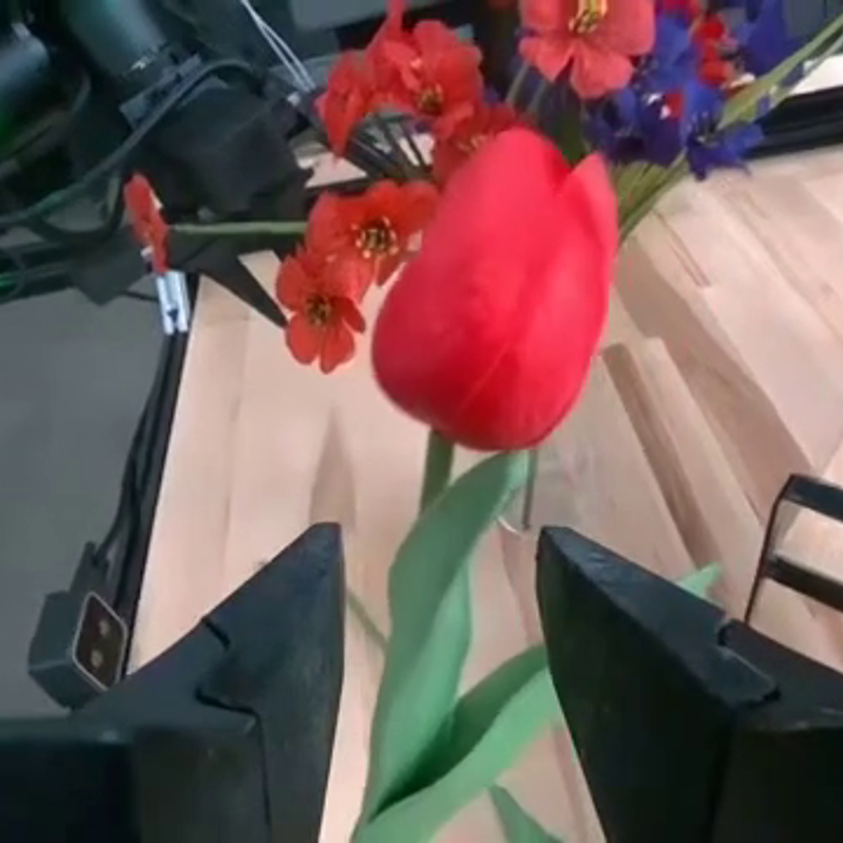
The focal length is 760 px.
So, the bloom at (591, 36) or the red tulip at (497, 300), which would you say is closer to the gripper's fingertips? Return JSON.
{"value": "red tulip"}
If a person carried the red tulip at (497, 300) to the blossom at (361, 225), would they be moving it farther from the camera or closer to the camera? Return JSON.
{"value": "farther"}
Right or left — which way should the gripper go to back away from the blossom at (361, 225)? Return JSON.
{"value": "right"}
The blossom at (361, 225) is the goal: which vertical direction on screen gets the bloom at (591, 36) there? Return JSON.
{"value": "down"}
